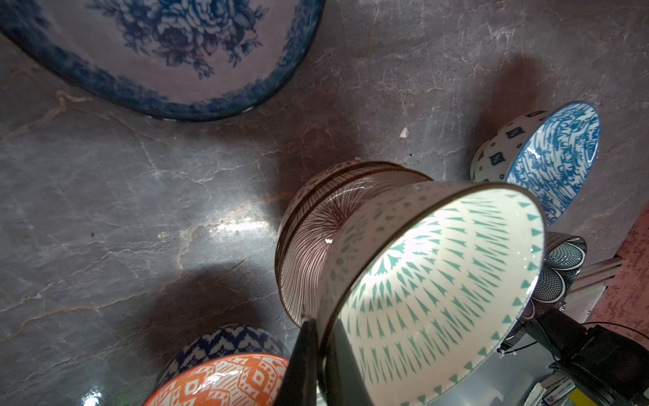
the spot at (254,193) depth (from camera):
0.17 m.
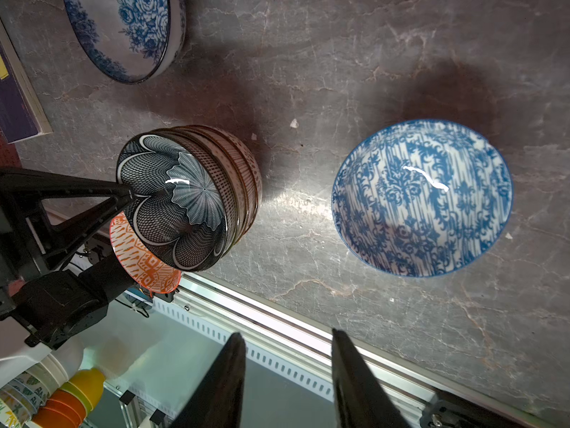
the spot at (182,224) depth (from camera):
0.24 m.
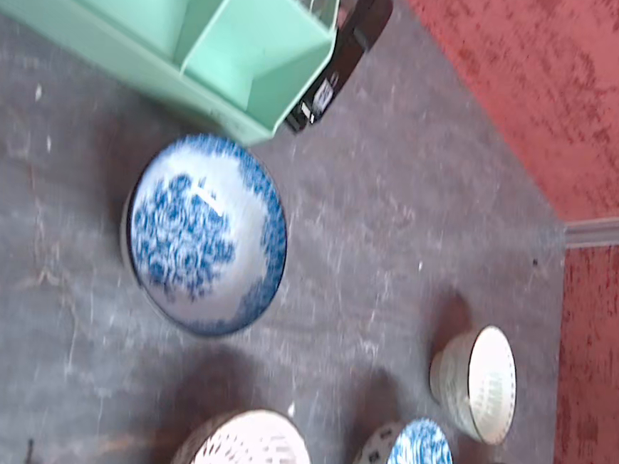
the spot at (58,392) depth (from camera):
0.27 m.
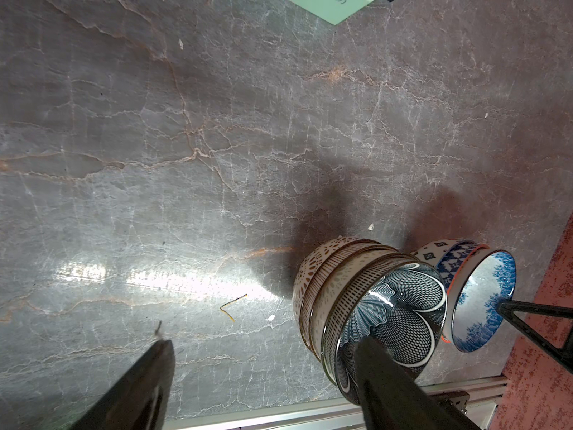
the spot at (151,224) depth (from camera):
0.19 m.
